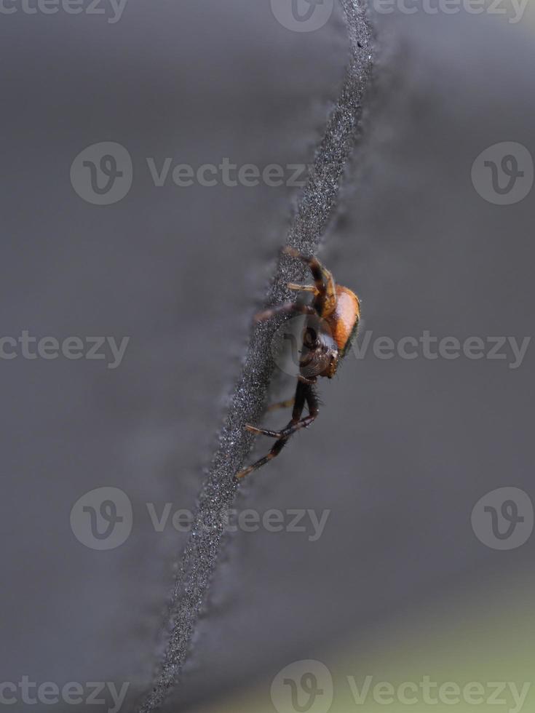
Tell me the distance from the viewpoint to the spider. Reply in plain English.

The range from the camera to the spider is 4.7 cm.

